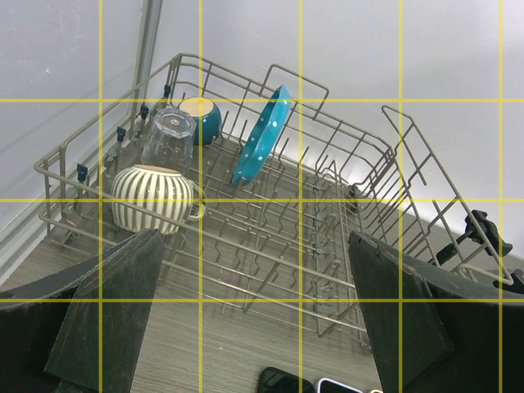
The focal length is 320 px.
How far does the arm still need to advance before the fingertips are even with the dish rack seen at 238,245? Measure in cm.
8.9 cm.
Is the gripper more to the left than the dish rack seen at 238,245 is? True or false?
False.
